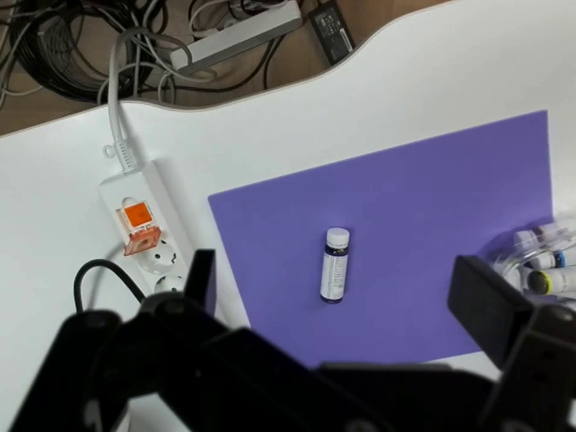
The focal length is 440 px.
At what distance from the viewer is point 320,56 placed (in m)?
1.105

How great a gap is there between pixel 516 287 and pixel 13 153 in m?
0.515

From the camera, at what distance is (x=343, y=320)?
49.9 cm

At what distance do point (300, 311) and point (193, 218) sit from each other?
15.9cm

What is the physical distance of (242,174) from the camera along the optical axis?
0.435 meters

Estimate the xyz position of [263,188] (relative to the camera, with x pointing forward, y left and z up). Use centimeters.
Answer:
(44.1, 2.5, 2.7)

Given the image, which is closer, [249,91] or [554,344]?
[554,344]

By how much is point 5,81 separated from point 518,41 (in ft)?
4.037

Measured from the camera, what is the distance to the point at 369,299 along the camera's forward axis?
489mm

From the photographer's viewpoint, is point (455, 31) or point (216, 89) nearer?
point (455, 31)

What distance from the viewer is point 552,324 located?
116 millimetres

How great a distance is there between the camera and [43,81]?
3.673 ft

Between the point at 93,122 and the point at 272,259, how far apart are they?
225 mm

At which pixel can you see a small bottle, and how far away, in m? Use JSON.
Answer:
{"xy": [335, 269], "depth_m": 0.453}

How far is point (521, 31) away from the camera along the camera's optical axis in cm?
39.5

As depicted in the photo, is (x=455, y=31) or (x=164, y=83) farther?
(x=164, y=83)

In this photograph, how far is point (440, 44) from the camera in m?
0.397

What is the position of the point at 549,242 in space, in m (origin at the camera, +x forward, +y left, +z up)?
(0.445, -0.251, -0.025)
